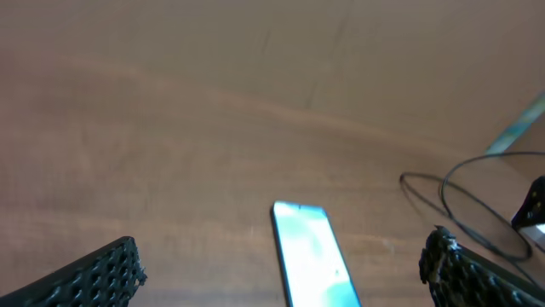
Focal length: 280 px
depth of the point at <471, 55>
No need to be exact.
about 27 inches

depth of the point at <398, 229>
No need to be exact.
about 16 inches

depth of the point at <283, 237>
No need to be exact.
about 12 inches

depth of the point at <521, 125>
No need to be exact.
about 34 inches

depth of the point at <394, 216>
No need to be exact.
about 17 inches

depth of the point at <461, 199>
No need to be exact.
about 22 inches

